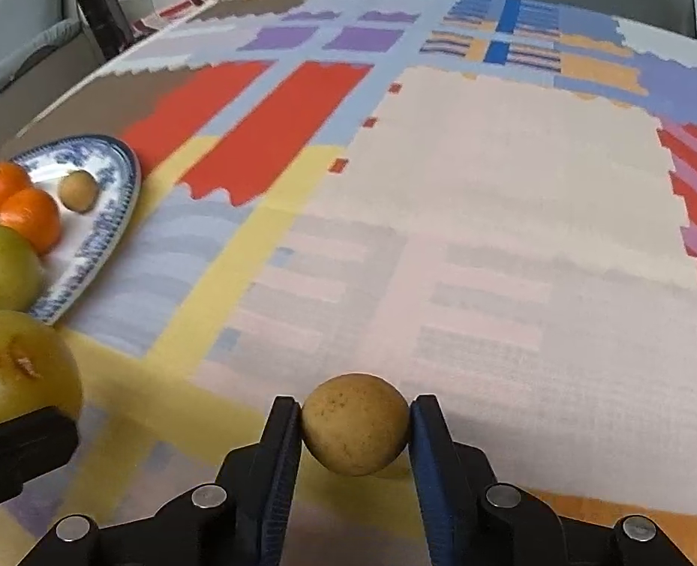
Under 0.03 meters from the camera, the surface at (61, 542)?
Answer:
No
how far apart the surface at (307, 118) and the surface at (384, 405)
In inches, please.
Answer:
Around 8.8 inches.
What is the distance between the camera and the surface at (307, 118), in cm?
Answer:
About 28.5 centimeters from the camera.
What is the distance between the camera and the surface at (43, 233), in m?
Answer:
The depth is 0.212 meters.
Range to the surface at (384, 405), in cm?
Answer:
Roughly 11.0 centimeters from the viewpoint.
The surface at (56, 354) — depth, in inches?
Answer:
Around 4.5 inches.
